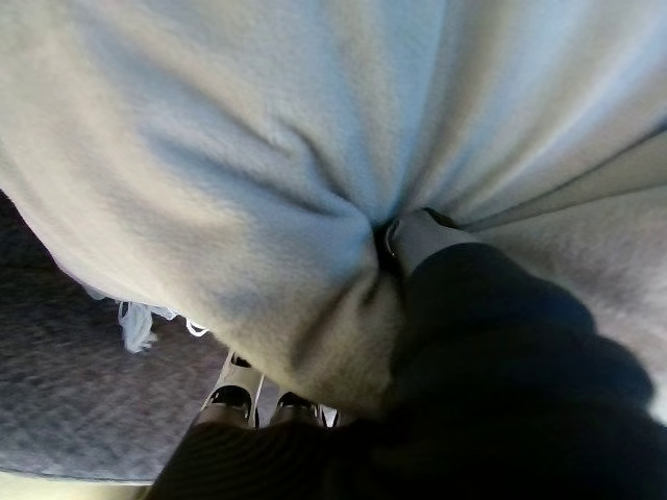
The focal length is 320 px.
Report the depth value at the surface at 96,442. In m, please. Close to 0.18 m.
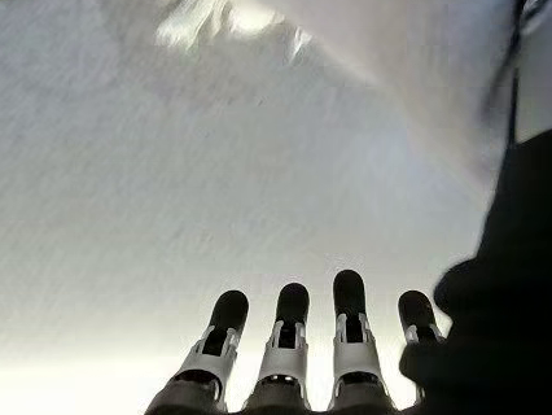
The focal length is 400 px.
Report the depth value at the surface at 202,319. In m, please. Close to 0.42 m.
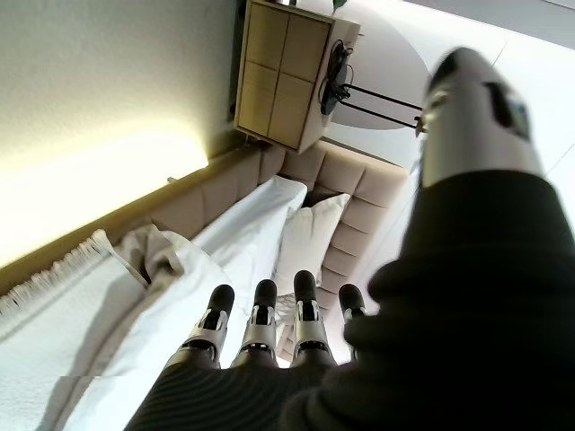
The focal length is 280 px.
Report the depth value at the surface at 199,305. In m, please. Close to 0.63 m.
